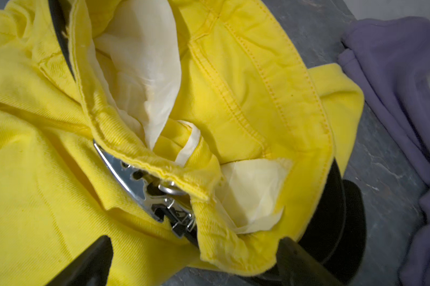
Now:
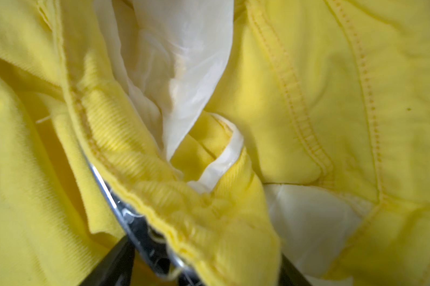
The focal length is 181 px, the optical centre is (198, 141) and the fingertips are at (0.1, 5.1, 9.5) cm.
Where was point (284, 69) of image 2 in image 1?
[218, 84]
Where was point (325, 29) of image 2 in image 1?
[239, 56]
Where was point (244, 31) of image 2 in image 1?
[189, 63]
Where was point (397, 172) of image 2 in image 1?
[299, 135]
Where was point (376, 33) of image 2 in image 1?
[264, 56]
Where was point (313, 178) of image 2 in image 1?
[256, 152]
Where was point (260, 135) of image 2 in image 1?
[214, 129]
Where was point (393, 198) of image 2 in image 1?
[302, 152]
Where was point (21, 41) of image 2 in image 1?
[30, 92]
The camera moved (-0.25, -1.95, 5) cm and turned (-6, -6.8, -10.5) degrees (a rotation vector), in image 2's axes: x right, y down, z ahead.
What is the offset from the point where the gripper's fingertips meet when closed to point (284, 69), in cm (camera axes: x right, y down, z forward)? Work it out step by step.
In image 1: (218, 84)
Lens distortion: small
With the camera's turn undone = (218, 84) rotated by (6, 6.8, 10.5) degrees = (254, 68)
Disparity in x = 254 − 284 = -30 px
Pixels from centre = 254 − 198 = 56 px
Depth = (focal length × move right − pixels from centre × move ahead) / disparity = (181 × (-0.25) − 56 × 5) / (-30) = (-45.25 − 280) / (-30) = -325.25 / (-30) = 10.8 cm
Right of the camera ≈ 5.1 cm
Down from the camera ≈ -4.0 cm
From the fingertips = (right, down, depth) − fingertips = (5.1, -4.0, 10.8) − (0.1, 5.1, 9.5) = (5.0, -9.1, 1.3) cm
Between the fingers? no
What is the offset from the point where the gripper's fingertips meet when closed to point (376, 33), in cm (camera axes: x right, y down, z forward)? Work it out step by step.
In image 1: (264, 56)
Lens distortion: small
With the camera's turn undone = (264, 56) rotated by (6, 6.8, 10.5) degrees = (312, 43)
Disparity in x = 312 − 376 = -64 px
Pixels from centre = 312 − 198 = 114 px
Depth = (focal length × move right − pixels from centre × move ahead) / disparity = (181 × (-0.25) − 114 × 5) / (-64) = (-45.25 − 570) / (-64) = -615.25 / (-64) = 9.6 cm
Right of the camera ≈ 9.5 cm
Down from the camera ≈ -5.4 cm
From the fingertips = (right, down, depth) − fingertips = (9.5, -5.4, 9.6) − (0.1, 5.1, 9.5) = (9.4, -10.5, 0.1) cm
Between the fingers? no
